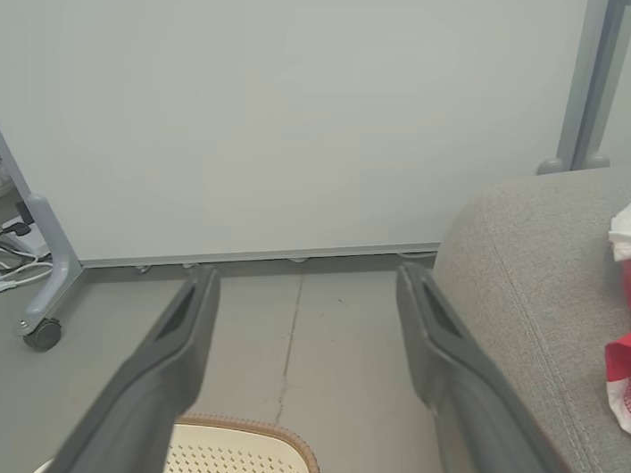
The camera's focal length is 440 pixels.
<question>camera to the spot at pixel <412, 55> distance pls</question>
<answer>25 inches</answer>
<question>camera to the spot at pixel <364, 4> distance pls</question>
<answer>24 inches</answer>
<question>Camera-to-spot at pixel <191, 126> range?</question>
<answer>29 inches</answer>
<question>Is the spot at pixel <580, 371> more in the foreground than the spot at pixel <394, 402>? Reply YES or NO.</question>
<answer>YES</answer>
